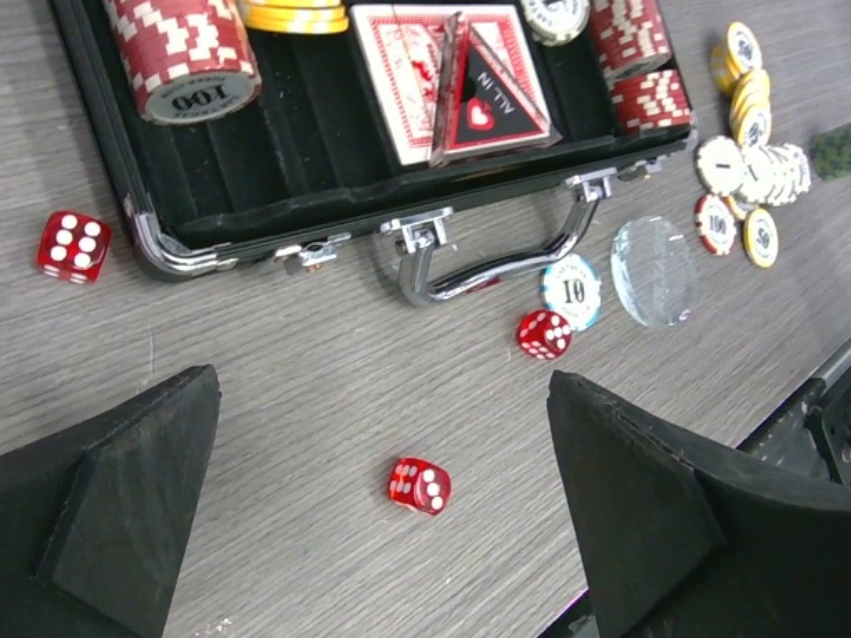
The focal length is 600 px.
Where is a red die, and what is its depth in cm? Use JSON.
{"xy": [75, 237], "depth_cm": 17.7}
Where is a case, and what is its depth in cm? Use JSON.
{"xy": [259, 184], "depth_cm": 21.5}
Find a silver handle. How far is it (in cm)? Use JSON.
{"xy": [422, 229], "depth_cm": 22.3}
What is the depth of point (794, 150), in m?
0.43
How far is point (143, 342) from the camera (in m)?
0.20
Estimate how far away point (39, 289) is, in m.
0.18
